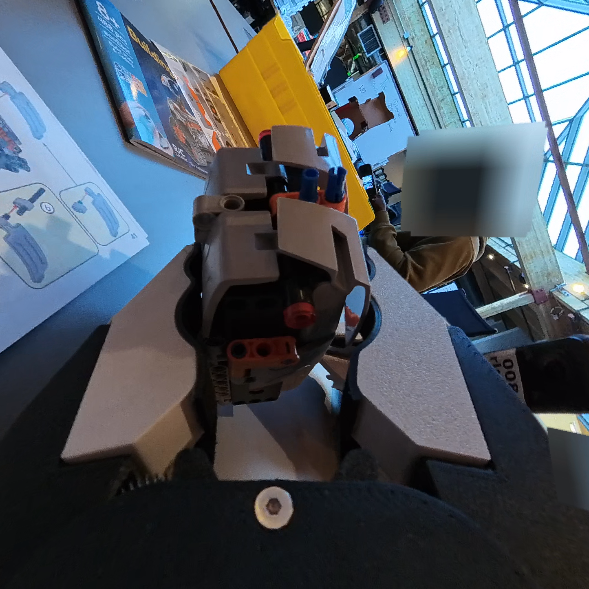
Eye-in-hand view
Q: From the camera's point of view, which is nearer: pixel (413, 431) or pixel (184, 32)?
A: pixel (413, 431)
Q: Let me check the distance from pixel (184, 32) to pixel (122, 176). In centimeters, please. Roughly is fine.
A: 31
Q: How long would a straight line from pixel (18, 181) to pixel (64, 331) be? In centimeters, please. Roughly is fine.
A: 6
Q: Work out how far pixel (311, 155) is from the camera's viewpoint. In centimeters, please. Roughly is fine.
A: 11
Q: Pixel (18, 181) is less than 20cm from camera, true?
A: yes
Q: Where along the depth axis is pixel (481, 435), counting from the camera? In centimeters, please. Roughly is fine.
A: 7
Q: How far back from the lens is pixel (64, 331)? In centimeters, please. Roughly is fine.
A: 11
